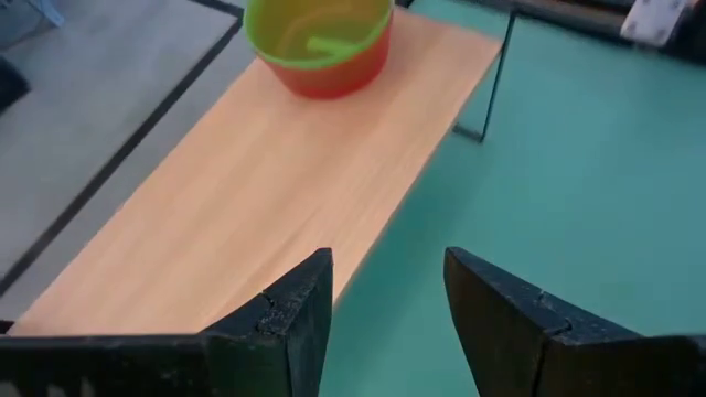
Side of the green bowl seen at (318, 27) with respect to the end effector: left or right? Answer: left
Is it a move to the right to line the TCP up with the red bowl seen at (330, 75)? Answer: no
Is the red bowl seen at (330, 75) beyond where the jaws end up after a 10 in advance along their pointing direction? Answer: no
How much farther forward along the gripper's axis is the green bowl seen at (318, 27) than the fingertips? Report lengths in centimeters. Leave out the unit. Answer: 25.4
